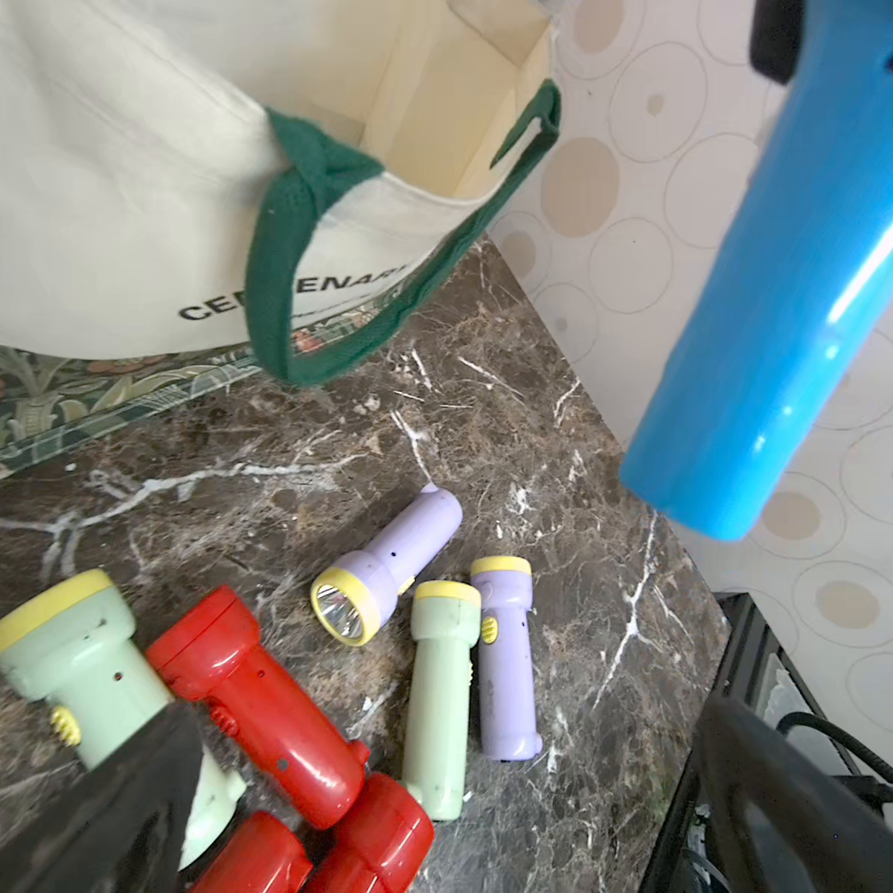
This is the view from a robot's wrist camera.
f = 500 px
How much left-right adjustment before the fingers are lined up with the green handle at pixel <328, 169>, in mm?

32 mm left.

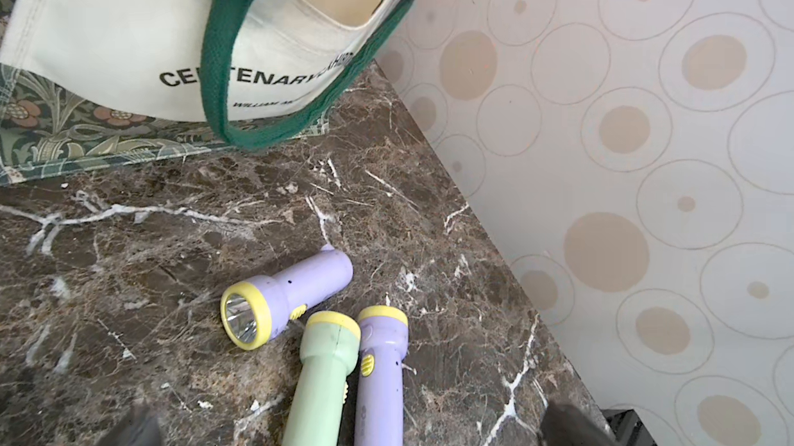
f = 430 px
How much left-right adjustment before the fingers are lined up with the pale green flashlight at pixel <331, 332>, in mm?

13 mm left.

